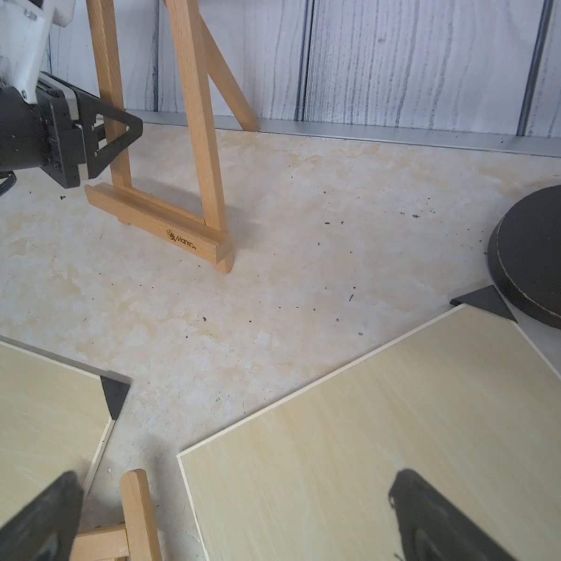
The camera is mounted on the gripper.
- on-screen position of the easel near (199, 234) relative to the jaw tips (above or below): Above
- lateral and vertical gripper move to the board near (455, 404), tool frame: Right: 0.165 m, down: 0.090 m
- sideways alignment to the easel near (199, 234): Left: 0.040 m
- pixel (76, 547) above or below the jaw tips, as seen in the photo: Below
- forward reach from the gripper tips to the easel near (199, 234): 0.221 m
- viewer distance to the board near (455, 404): 0.243 m
